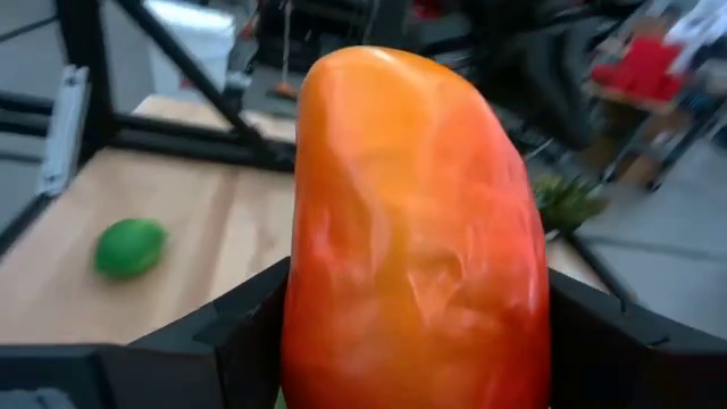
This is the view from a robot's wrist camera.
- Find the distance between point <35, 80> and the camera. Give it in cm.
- Roughly 207.6 centimeters.
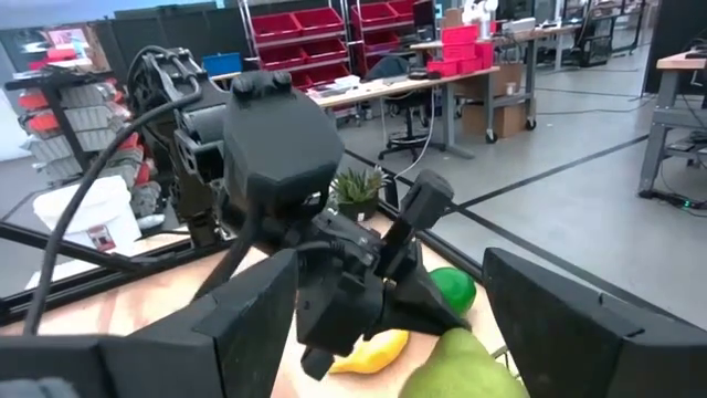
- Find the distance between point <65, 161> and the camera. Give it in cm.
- Roughly 220.2 centimeters.
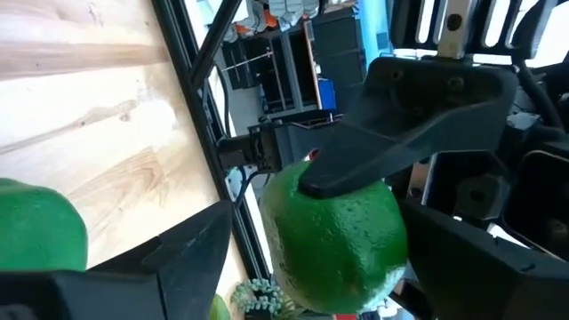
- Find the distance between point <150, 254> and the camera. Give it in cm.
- Roughly 6.4 centimeters.
